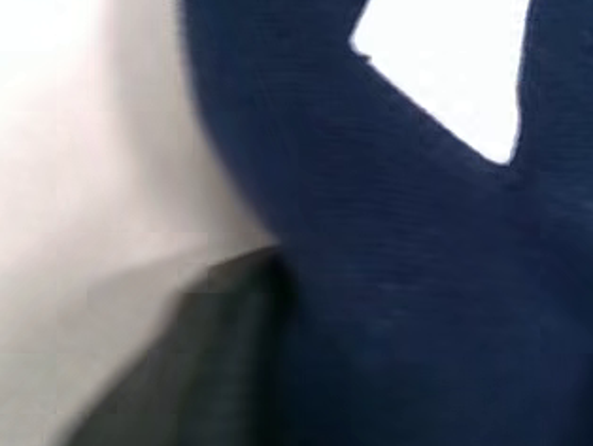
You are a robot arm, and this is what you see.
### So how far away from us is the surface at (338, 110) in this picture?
approx. 8.7 centimeters

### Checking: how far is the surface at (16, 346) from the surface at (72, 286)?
approx. 0.9 centimeters

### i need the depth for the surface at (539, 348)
approx. 8.2 centimeters

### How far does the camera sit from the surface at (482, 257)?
approx. 8.3 centimeters

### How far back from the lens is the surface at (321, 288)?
approx. 8.3 centimeters

